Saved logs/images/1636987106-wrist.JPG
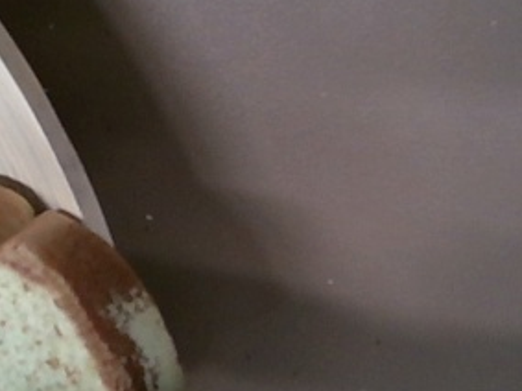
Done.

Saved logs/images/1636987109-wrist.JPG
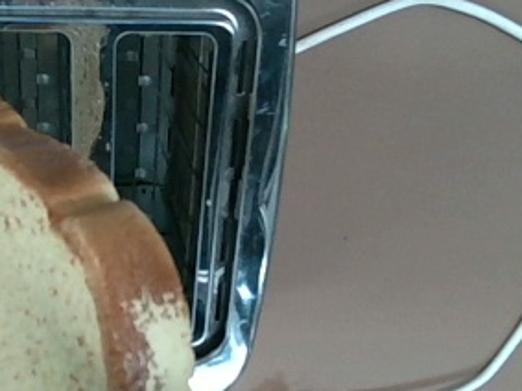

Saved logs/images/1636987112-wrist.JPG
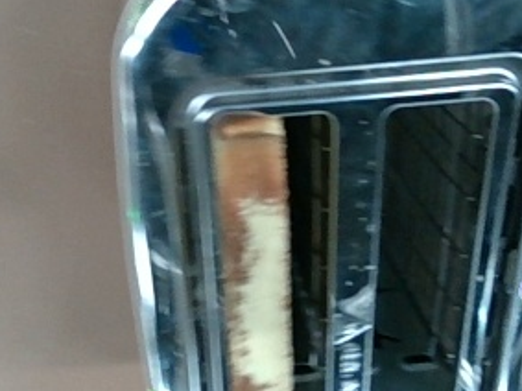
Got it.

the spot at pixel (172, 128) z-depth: 224 millimetres
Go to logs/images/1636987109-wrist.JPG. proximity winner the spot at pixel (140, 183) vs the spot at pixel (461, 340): The spot at pixel (140, 183)
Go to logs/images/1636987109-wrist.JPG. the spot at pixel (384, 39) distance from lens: 474 millimetres
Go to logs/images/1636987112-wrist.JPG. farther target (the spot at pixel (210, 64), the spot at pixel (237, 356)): The spot at pixel (237, 356)
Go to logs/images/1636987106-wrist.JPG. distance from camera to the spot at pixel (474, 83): 154 millimetres
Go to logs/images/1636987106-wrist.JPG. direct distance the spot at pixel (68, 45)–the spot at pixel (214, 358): 95 millimetres
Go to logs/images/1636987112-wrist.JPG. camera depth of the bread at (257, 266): 250 millimetres
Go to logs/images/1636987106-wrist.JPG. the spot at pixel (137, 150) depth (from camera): 183 millimetres
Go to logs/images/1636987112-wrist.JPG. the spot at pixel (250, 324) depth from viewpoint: 262 millimetres
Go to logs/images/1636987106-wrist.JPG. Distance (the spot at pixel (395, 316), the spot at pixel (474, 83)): 61 millimetres
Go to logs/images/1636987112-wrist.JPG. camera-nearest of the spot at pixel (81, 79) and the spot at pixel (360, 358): The spot at pixel (360, 358)
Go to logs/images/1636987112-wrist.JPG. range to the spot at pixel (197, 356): 271 millimetres
